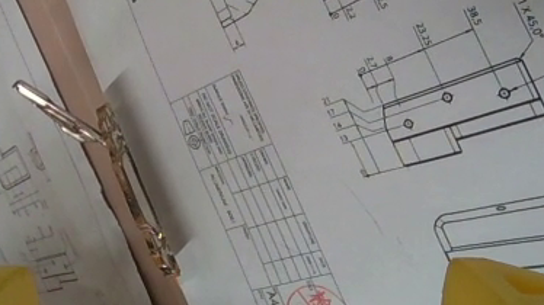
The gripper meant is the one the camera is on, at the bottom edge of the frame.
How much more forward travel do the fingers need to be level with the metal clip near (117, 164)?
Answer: Still 12 cm.
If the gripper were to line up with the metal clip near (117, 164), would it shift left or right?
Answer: Left.
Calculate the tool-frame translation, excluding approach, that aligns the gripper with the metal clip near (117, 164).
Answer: Move the gripper 4 cm to the left and 6 cm down.
